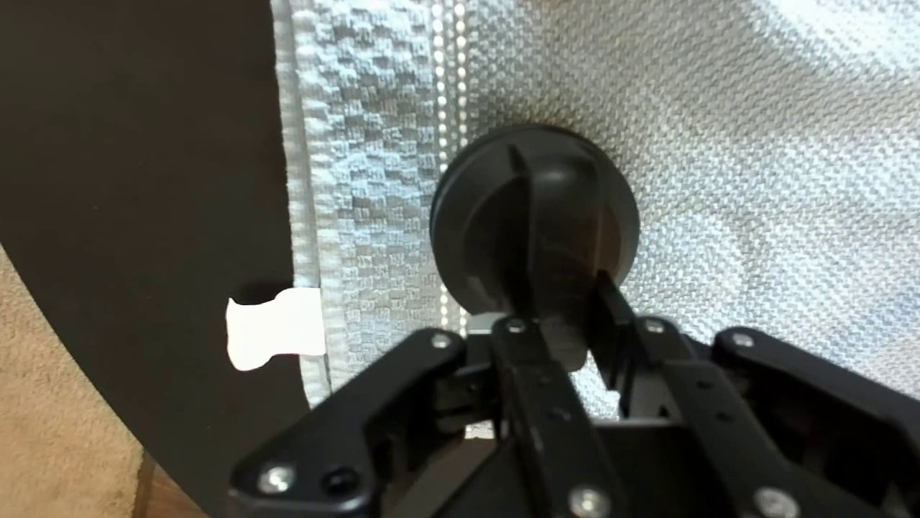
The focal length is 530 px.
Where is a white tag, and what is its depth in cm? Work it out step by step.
Location: (273, 328)
Edge pixels: (227, 337), (322, 319)
Apparent span = √((322 - 227)² + (337 - 319)²) = 97 px
Real span ≈ 4.5 cm
Depth = focal length × real span / apparent span = 530 × 4.5 / 97 = 24.6 cm
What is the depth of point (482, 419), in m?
0.127
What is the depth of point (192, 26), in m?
0.201
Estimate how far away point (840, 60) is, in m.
0.204
